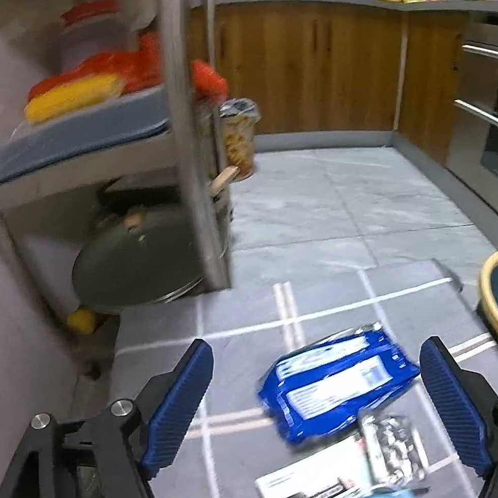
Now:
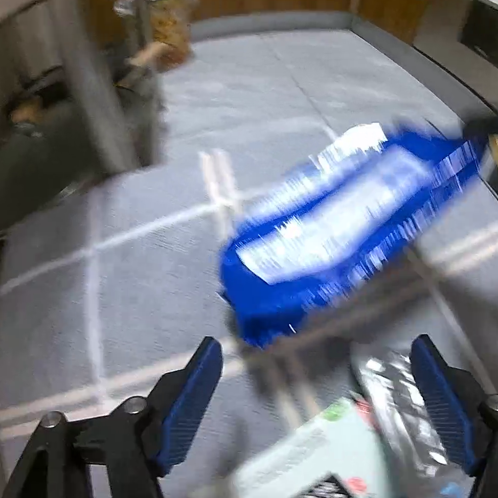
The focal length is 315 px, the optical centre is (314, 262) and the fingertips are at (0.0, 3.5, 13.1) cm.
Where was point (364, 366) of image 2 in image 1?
[365, 420]
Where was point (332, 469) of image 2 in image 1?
[336, 474]
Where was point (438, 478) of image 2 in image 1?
[400, 484]
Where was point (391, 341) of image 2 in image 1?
[385, 410]
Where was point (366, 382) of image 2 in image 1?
[365, 428]
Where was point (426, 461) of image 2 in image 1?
[393, 472]
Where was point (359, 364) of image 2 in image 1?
[363, 419]
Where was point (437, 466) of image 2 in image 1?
[400, 474]
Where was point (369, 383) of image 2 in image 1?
[367, 428]
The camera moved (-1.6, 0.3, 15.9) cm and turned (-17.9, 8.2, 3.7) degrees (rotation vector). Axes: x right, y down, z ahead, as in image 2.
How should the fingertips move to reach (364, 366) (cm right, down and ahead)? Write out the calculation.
Same point in image 1: (365, 420)
Lens distortion: too large to triangulate
Estimated depth ~ 17.5 cm
Right of the camera ~ 2.9 cm
Down from the camera ~ 6.0 cm
From the fingertips = (right, down, depth) - fingertips = (2.9, 6.0, 17.5) - (0.0, 3.5, 13.1) = (2.9, 2.5, 4.4) cm
Is that point where the fingertips would close? no
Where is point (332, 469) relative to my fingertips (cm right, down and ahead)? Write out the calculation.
Same point in image 1: (336, 474)
Lens distortion: too large to triangulate
Estimated depth ~ 13.9 cm
Right of the camera ~ 0.9 cm
Down from the camera ~ 10.8 cm
From the fingertips = (right, down, depth) - fingertips = (0.9, 10.8, 13.9) - (0.0, 3.5, 13.1) = (0.9, 7.3, 0.8) cm
Is that point where the fingertips would close? no
